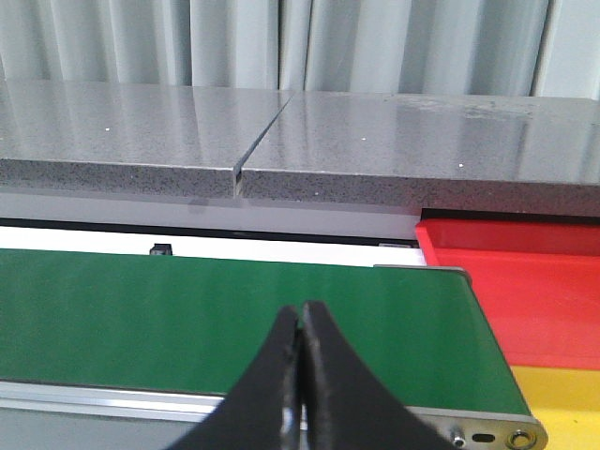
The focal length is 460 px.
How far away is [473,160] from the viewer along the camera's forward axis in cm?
58.3

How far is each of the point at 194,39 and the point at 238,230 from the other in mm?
671

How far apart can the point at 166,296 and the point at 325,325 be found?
268 millimetres

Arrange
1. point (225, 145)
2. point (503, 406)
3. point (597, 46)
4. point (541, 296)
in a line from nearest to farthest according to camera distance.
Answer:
point (503, 406)
point (541, 296)
point (225, 145)
point (597, 46)

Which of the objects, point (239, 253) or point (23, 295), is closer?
point (23, 295)

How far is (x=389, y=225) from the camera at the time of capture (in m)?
0.568

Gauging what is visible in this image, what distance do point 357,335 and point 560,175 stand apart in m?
0.367

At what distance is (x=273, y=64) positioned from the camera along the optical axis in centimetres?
109.0

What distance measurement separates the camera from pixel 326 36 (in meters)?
1.058

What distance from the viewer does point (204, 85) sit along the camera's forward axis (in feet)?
3.714

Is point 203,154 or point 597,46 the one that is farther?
point 597,46

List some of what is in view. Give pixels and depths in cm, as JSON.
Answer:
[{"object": "yellow tray", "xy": [562, 403], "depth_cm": 33.6}, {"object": "red tray", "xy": [525, 281], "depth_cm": 50.7}]

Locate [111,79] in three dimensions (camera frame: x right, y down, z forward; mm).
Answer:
(-472, -342, 1179)

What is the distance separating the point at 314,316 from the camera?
106 millimetres

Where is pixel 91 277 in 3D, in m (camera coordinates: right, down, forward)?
(-0.163, 0.050, 0.368)

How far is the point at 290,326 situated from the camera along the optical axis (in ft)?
0.330

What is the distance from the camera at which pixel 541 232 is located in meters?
0.544

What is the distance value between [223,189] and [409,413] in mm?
496
